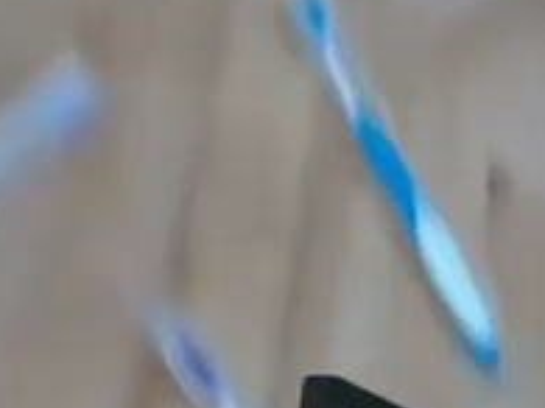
Q1. Give the depth of pixel (504, 208) relative to the camera.
A1. 447 millimetres

Q2. Which would the camera see as farther away: pixel (493, 303) or pixel (303, 292)?
A2. Pixel (493, 303)

Q3. please estimate depth for pixel (60, 339)
A3. 287 millimetres

Q4. What's the range from the camera to pixel (236, 311)?
A4. 332 millimetres

Q5. Report the depth value at pixel (294, 93).
A5. 403 millimetres

Q6. Estimate the distance from the camera to pixel (347, 26).
A6. 445 millimetres

